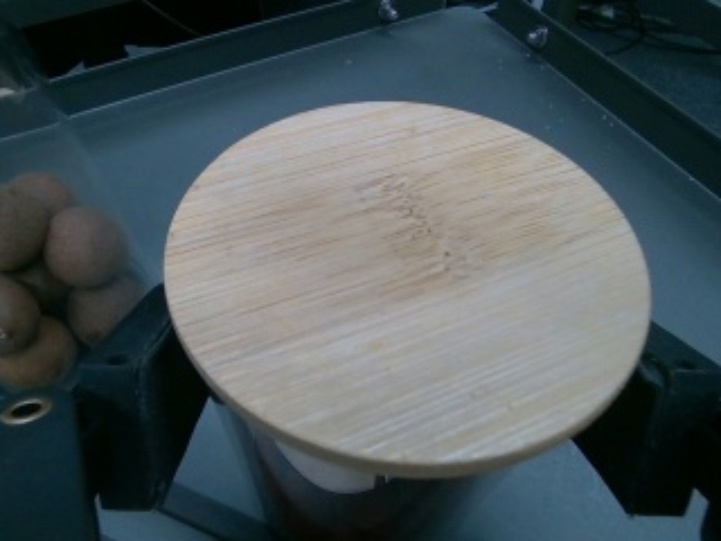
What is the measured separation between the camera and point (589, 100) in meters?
0.233

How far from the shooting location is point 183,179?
200 millimetres

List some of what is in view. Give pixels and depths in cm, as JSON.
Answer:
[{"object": "round bamboo lid", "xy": [404, 276], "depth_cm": 6.1}]

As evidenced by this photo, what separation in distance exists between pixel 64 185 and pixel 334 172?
0.078 metres

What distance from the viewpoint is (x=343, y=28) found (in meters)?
0.256

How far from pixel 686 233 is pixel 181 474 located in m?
0.192

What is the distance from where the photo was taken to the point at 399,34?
26.2 centimetres

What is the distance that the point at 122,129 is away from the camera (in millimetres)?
217

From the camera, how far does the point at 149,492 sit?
7.0 centimetres

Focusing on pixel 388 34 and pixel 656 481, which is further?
pixel 388 34

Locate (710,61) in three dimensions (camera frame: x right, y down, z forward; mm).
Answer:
(1066, -637, 1554)

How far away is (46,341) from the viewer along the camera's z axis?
134 mm

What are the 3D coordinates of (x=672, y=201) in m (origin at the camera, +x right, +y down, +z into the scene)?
(0.121, -0.027, 0.197)

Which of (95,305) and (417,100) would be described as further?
(417,100)

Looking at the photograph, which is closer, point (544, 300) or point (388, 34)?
point (544, 300)

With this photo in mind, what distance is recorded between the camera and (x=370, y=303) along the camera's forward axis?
0.058 m

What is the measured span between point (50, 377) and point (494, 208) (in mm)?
134

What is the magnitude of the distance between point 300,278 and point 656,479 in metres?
0.057
